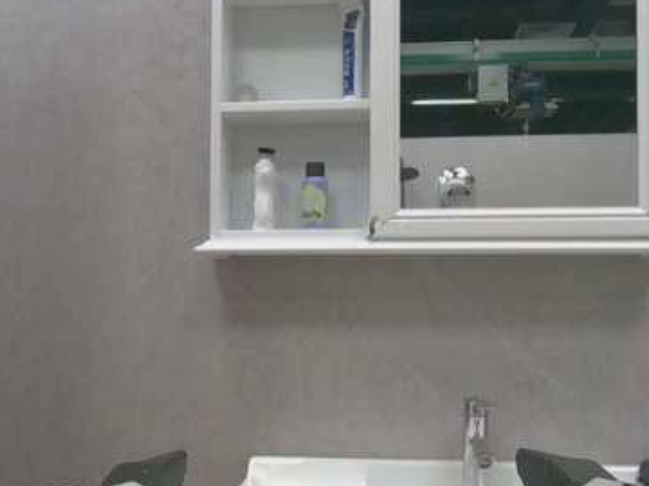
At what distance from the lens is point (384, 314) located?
0.35m

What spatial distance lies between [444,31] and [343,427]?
19.6 cm

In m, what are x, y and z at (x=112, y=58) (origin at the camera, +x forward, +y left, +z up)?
(0.372, 0.109, 0.095)

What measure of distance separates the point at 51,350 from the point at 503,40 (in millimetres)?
272

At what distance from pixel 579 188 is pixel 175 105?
20.2 cm

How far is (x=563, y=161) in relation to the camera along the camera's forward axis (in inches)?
13.08

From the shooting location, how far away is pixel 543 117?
0.34 metres

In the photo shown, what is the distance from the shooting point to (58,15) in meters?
0.38

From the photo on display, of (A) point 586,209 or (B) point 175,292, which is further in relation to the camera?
(B) point 175,292

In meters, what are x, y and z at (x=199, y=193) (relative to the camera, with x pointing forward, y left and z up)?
(0.363, 0.064, 0.025)

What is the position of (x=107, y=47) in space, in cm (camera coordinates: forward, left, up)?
(37.2, 11.2, 10.1)

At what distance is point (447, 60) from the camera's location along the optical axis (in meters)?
0.34

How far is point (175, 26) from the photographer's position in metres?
0.37

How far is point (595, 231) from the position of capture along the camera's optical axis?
320 mm

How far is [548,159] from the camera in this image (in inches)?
13.13

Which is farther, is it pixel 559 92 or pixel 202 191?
pixel 202 191

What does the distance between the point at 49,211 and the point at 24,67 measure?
7.7 centimetres

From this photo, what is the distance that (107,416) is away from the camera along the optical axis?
358mm

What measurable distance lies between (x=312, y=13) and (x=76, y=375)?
0.723 feet

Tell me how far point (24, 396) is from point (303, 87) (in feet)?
0.71

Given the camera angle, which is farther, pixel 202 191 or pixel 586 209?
pixel 202 191
